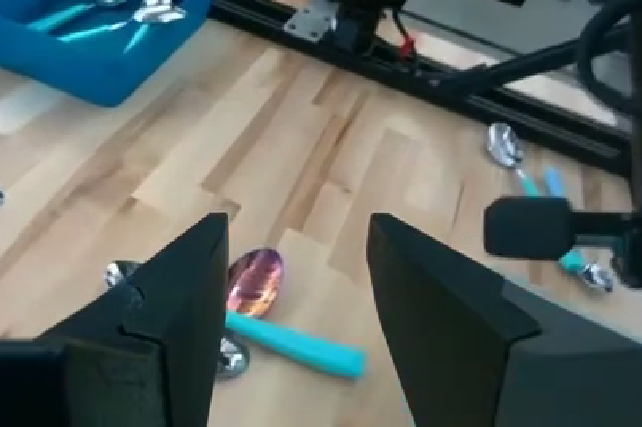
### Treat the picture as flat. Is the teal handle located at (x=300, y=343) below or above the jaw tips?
below

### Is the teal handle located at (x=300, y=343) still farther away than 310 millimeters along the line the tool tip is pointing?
no

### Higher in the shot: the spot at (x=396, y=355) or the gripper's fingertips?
the gripper's fingertips

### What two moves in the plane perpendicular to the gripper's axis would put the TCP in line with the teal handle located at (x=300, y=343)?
right by 22 millimeters and down by 198 millimeters

